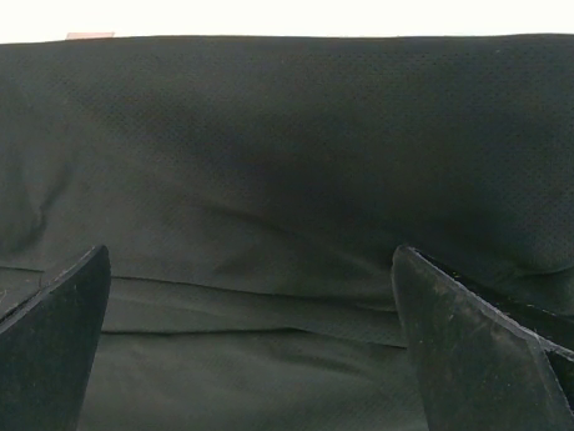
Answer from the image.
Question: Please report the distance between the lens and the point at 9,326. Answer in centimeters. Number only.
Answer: 9

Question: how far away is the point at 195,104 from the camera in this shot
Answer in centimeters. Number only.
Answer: 16

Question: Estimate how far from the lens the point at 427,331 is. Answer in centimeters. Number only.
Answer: 12

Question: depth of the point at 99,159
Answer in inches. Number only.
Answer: 7

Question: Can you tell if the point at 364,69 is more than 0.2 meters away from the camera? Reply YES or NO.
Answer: NO

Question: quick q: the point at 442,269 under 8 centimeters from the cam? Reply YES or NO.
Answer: NO

